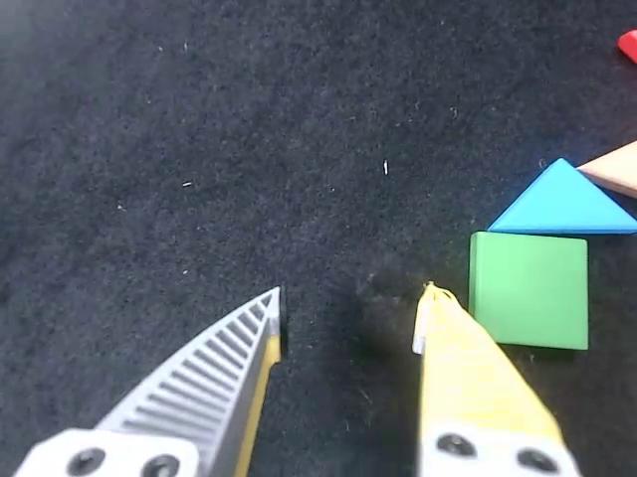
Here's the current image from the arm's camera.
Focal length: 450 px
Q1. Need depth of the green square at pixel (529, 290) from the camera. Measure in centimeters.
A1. around 14.6 centimeters

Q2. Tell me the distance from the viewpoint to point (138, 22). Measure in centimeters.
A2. around 16.3 centimeters

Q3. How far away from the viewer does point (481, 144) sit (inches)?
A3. around 6.3 inches

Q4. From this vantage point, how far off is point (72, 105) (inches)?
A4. around 6.3 inches

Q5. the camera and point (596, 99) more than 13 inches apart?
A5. nope

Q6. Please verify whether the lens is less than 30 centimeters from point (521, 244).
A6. yep

